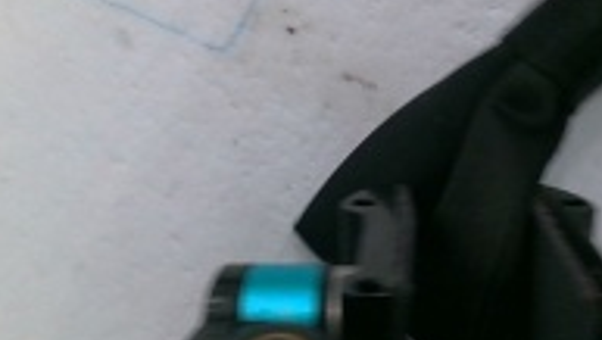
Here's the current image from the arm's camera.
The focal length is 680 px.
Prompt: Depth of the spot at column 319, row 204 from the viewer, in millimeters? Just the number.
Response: 118

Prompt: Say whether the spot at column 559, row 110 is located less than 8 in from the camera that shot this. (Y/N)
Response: Y.

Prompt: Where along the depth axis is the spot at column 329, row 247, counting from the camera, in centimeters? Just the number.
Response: 10.7

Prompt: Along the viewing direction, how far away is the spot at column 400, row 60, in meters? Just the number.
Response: 0.121

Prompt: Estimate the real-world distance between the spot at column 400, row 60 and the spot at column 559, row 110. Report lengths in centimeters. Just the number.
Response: 4.0

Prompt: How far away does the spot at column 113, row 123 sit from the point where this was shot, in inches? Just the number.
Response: 5.3

